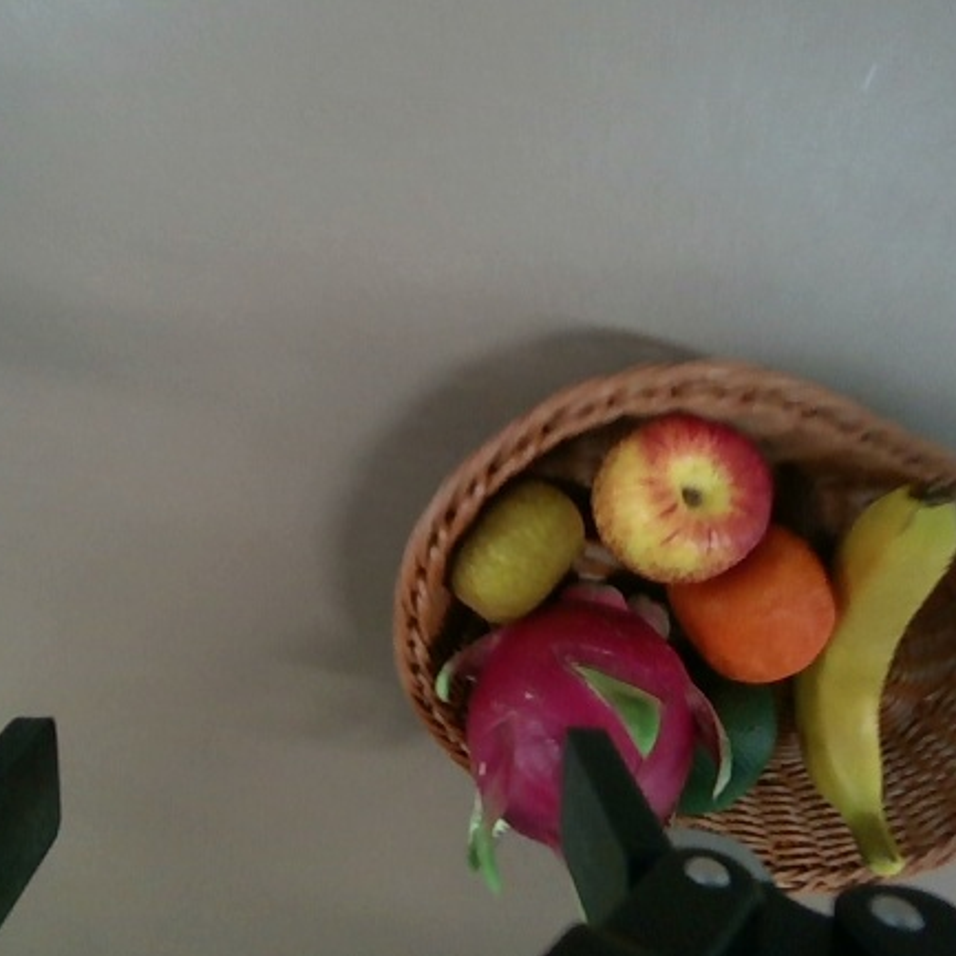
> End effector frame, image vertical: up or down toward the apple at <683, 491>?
up
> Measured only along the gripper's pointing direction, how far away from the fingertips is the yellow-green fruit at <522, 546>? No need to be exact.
~20cm
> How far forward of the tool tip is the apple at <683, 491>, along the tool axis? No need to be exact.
~19cm
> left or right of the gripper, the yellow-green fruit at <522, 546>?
right
